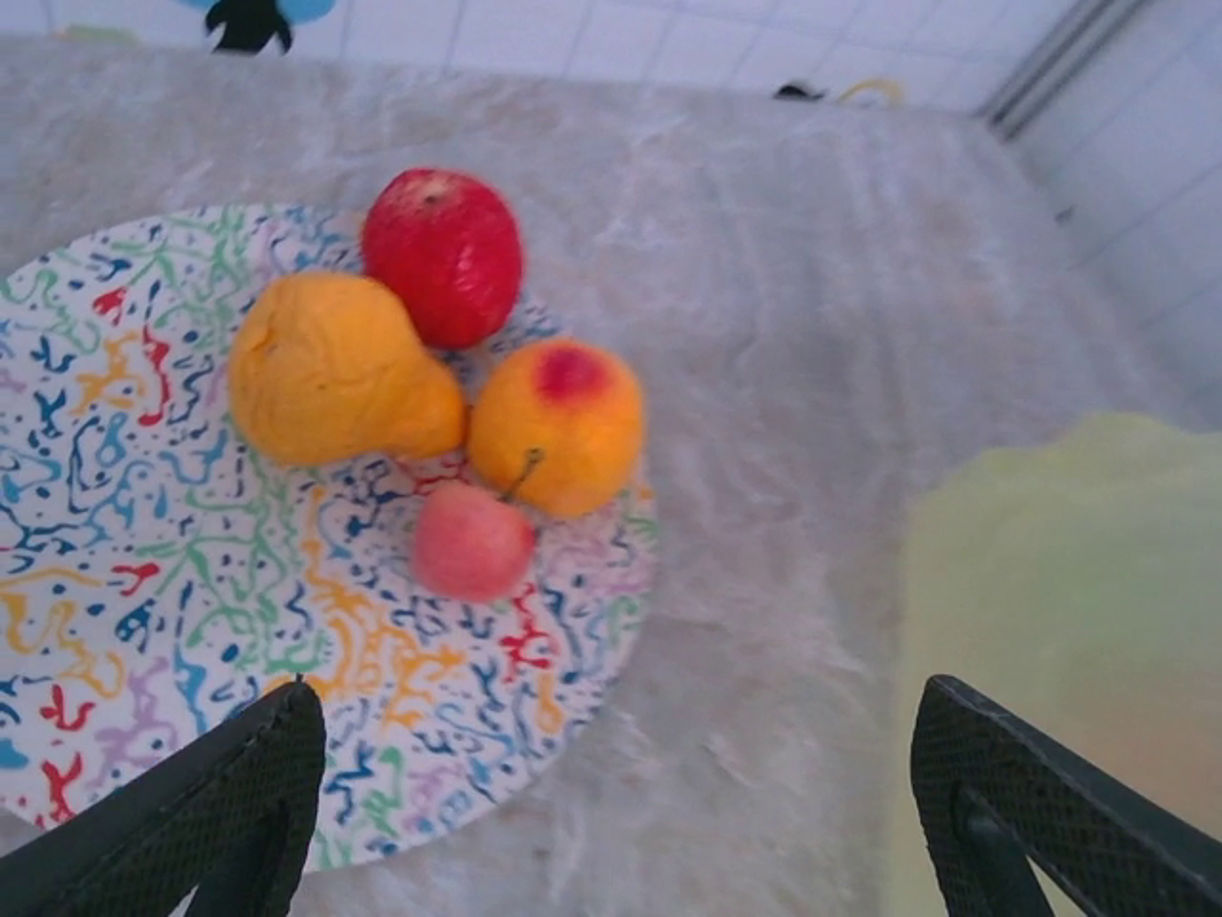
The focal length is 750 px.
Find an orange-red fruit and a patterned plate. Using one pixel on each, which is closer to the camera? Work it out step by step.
Orange-red fruit: pixel (440, 237), depth ≈ 26.8 cm
Patterned plate: pixel (180, 572), depth ≈ 23.9 cm
Compare the depths: 23.9 < 26.8
Closer: patterned plate
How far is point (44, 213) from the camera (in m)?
0.29
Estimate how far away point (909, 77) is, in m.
0.61
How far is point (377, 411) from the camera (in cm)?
24.0
